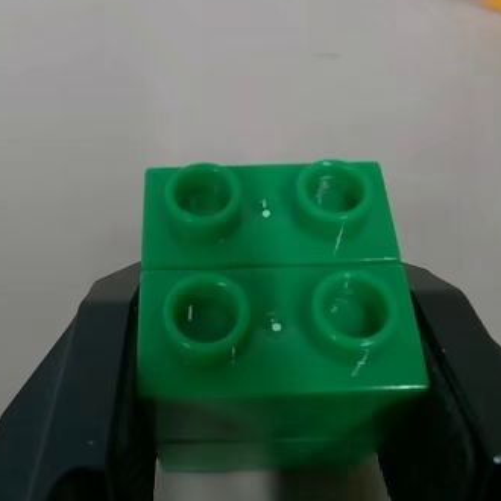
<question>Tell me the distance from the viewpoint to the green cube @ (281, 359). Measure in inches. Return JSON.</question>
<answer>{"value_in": 2.7}</answer>
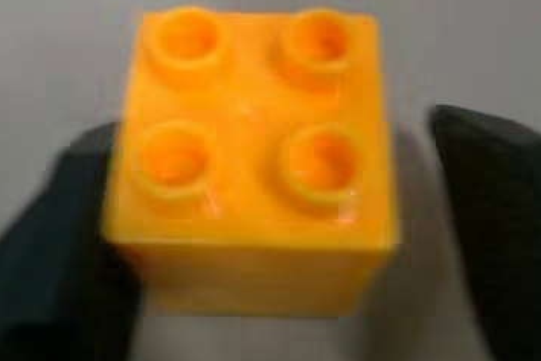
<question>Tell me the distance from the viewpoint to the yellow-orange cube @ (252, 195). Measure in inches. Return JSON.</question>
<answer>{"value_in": 2.8}</answer>
